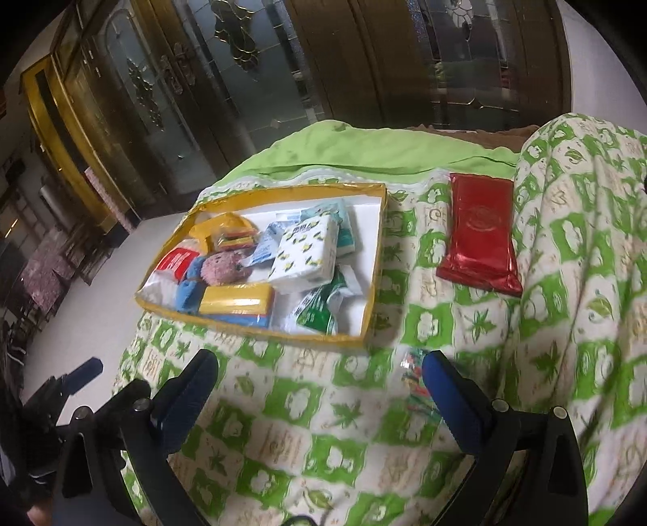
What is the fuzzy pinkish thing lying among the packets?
A small plush toy
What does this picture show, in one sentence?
A shallow box of assorted packets and small items sits on a green and white patterned cloth beside a shiny red packet, with dark robot grippers at the lower edge and glass-paneled wooden doors behind.
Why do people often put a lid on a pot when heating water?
A lid keeps the heat in, so the water boils faster.
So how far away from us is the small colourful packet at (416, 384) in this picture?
6 inches
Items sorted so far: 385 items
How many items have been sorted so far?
385 items have been sorted so far.
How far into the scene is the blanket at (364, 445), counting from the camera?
6 inches
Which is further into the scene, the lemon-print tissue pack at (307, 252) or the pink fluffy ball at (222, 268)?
The pink fluffy ball
